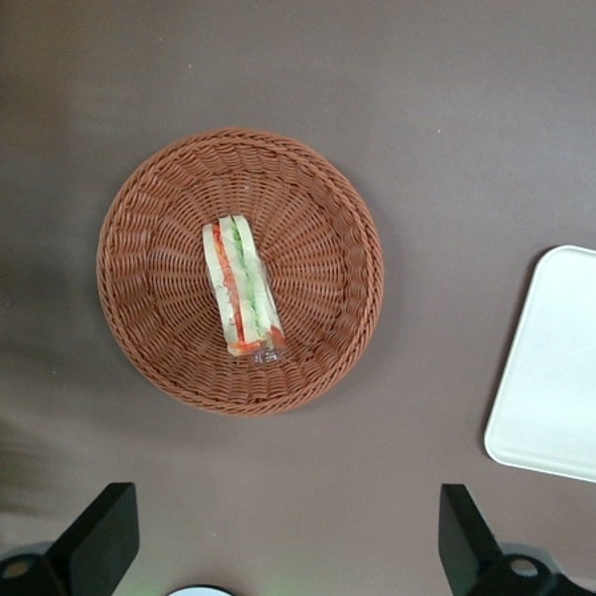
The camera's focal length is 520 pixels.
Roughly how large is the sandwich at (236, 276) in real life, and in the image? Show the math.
True size ≈ 16.2 cm
Opposite edges: (220, 218), (261, 361)
Size in pixels = sqrt((261 - 220)^2 + (361 - 218)^2) = 149 px
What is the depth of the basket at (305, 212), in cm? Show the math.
True size ≈ 29.0 cm
Opposite edges: (240, 129), (240, 414)
Size in pixels = 414 - 129 = 285 px
Depth = focal length * true size / size in pixels = 520 * 29.0 / 285 = 52.9 cm
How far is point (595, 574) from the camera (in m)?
0.66
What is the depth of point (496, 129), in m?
0.54
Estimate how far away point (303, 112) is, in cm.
53.8
